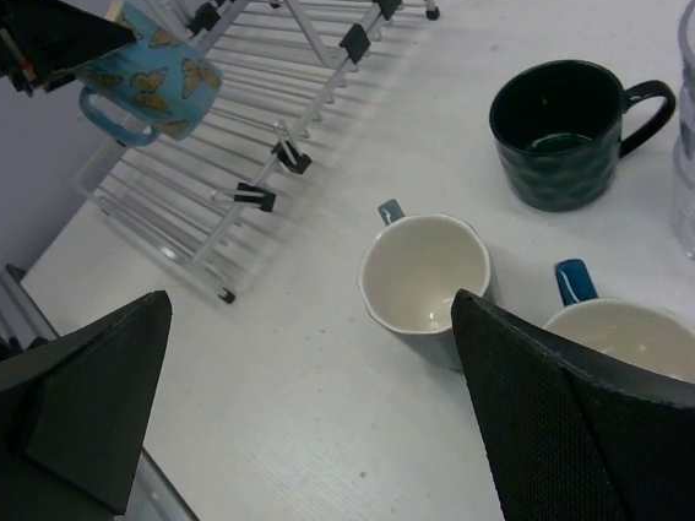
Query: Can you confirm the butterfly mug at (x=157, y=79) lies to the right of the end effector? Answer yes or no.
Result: No.
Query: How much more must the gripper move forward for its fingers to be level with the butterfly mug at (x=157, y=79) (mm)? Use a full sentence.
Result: Only counting the approach direction, the butterfly mug at (x=157, y=79) is forward of the fingertip plane by 306 mm.
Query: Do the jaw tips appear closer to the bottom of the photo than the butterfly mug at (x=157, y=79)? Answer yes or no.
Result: Yes.
